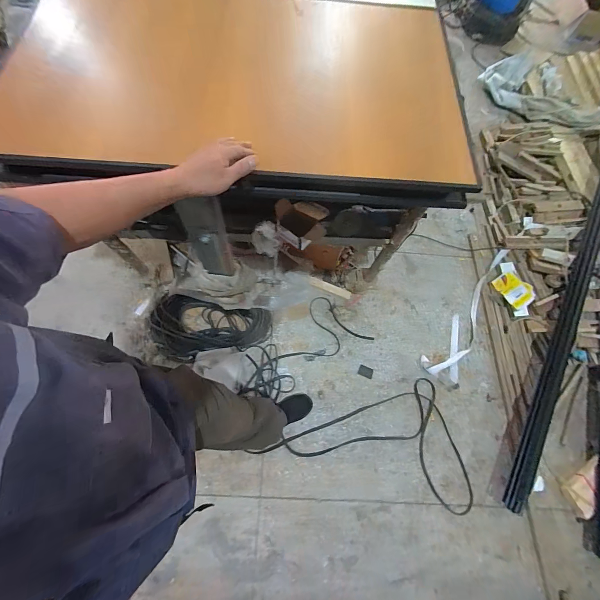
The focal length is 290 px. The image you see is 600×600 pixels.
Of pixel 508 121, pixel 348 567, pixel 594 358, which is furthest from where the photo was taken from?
pixel 508 121

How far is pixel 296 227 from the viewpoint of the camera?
97.3cm

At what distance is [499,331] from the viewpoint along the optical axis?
1.51 metres

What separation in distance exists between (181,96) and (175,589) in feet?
6.03

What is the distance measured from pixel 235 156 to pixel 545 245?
185.5 centimetres

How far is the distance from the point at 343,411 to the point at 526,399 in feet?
2.94

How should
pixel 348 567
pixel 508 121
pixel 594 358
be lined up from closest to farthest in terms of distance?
pixel 348 567 → pixel 594 358 → pixel 508 121

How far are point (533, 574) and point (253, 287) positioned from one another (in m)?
1.65

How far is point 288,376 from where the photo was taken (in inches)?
54.52

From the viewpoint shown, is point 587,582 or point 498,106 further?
point 498,106

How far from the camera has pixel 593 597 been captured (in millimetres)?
1192

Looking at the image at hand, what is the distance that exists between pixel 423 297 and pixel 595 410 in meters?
0.98

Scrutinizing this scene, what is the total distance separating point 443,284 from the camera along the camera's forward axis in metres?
1.59

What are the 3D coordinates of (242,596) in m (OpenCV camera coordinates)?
(-0.220, 1.143, 1.110)

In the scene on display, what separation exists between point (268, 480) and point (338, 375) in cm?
54.8

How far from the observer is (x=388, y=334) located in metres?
1.49

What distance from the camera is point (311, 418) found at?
1.32 meters

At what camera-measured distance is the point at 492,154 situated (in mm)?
1875

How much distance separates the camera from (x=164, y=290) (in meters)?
1.46

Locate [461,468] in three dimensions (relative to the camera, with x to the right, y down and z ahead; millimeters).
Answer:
(736, 768, 1316)

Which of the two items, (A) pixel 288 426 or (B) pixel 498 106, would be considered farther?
(B) pixel 498 106

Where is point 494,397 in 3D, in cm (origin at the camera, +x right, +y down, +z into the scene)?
(96.0, 48.0, 142.0)

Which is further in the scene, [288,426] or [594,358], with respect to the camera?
[594,358]
